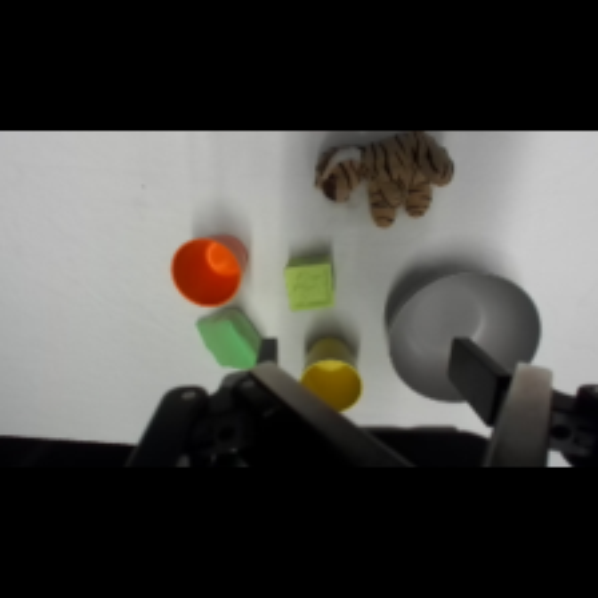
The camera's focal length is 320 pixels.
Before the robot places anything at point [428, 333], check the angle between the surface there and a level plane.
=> 2 deg.
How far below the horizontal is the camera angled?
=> 70 deg.
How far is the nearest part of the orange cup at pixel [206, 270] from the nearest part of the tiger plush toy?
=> 11.2 centimeters.
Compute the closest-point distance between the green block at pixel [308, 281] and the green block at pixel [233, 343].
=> 7.1 centimeters.
